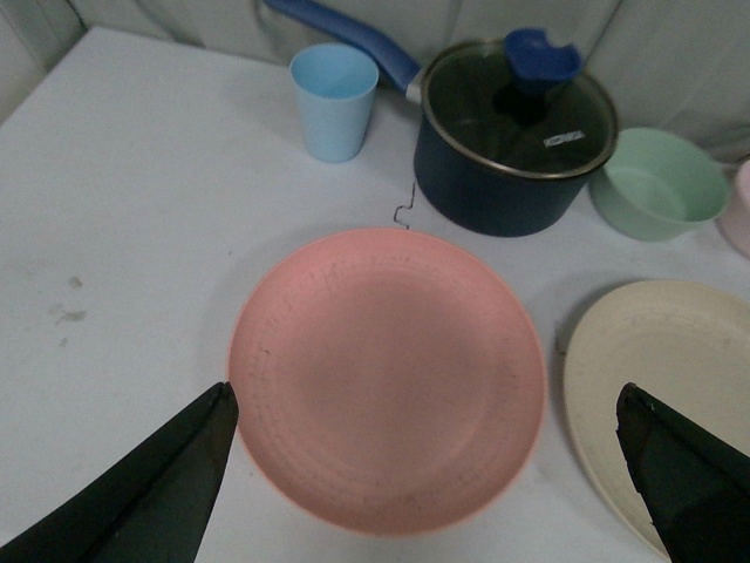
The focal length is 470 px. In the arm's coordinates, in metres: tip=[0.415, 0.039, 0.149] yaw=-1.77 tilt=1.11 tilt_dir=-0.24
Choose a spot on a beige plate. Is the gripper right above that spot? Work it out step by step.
Beige plate: at (668, 337)
Spot straight below the gripper: (347, 521)
Offset right in the picture ≈ 0.261 m
Offset up in the picture ≈ 0.144 m
Picture right, in the arm's axes = (cos(yaw), sin(yaw)) = (cos(-1.77), sin(-1.77)) = (-0.198, -0.980)
Picture up, in the arm's axes = (-sin(yaw), cos(yaw)) = (0.980, -0.198)
Move = offset right × picture right + offset up × picture up = 0.261 × (-0.198, -0.980) + 0.144 × (0.980, -0.198) = (0.089, -0.284) m
Target = tip + move = (0.415, 0.039) + (0.089, -0.284) = (0.504, -0.245) m
Distance to move = √(0.089² + (-0.284)²) = 0.298 m
Lined up (within 0.02 m)? 0.298 ≥ 0.02, so no
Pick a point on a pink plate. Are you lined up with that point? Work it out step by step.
Pink plate: at (389, 375)
Spot straight below the gripper: (347, 521)
Offset right in the picture ≈ 0.028 m
Offset up in the picture ≈ 0.102 m
Picture right, in the arm's axes = (cos(yaw), sin(yaw)) = (cos(-1.77), sin(-1.77)) = (-0.198, -0.980)
Picture up, in the arm's axes = (-sin(yaw), cos(yaw)) = (0.980, -0.198)
Move = offset right × picture right + offset up × picture up = 0.028 × (-0.198, -0.980) + 0.102 × (0.980, -0.198) = (0.094, -0.048) m
Target = tip + move = (0.415, 0.039) + (0.094, -0.048) = (0.509, -0.009) m
Distance to move = √(0.094² + (-0.048)²) = 0.106 m
Lined up (within 0.02 m)? 0.106 ≥ 0.02, so no
